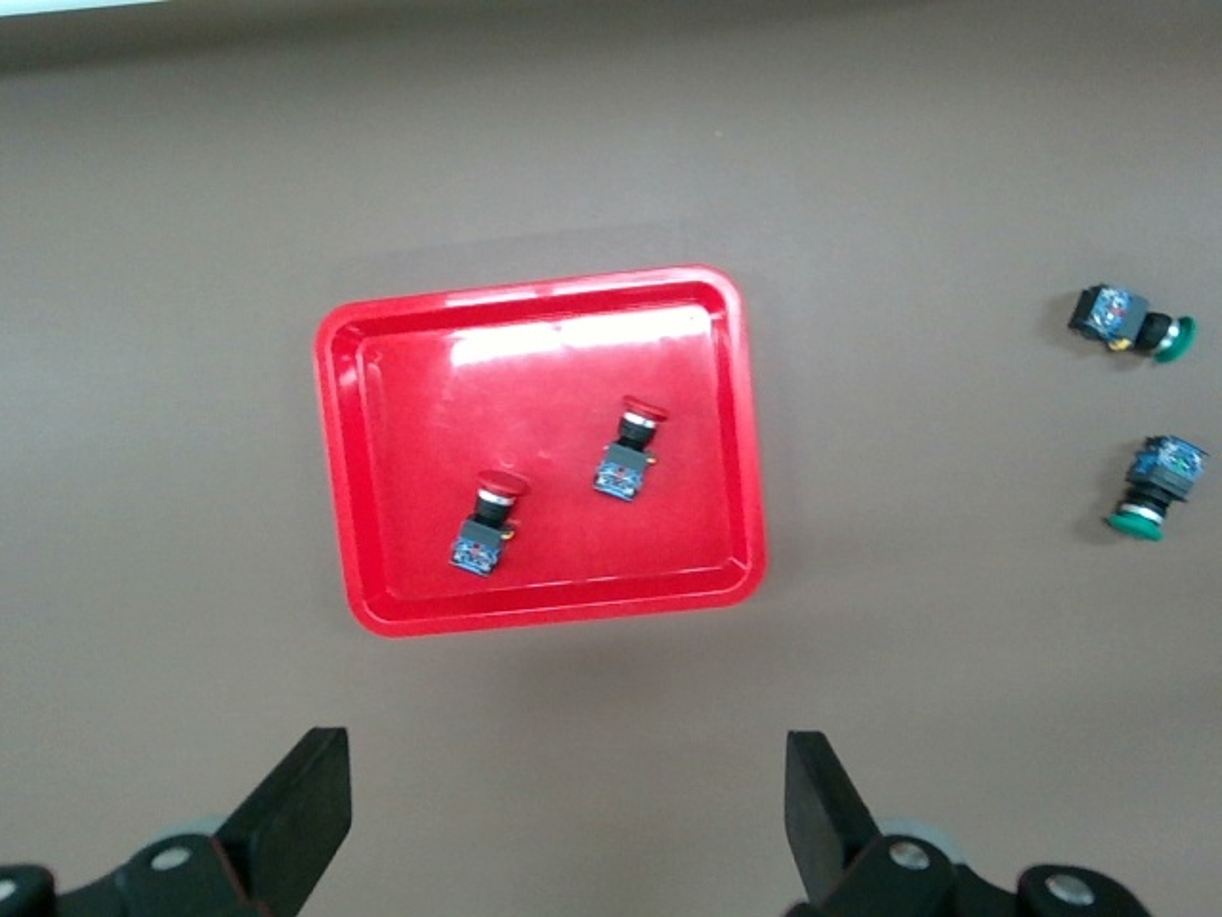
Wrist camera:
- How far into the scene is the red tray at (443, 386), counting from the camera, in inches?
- roughly 23.6in
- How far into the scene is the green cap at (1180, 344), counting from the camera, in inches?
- roughly 22.2in
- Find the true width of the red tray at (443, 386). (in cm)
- roughly 33.2cm
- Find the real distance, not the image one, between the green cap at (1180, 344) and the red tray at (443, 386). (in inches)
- roughly 22.7in
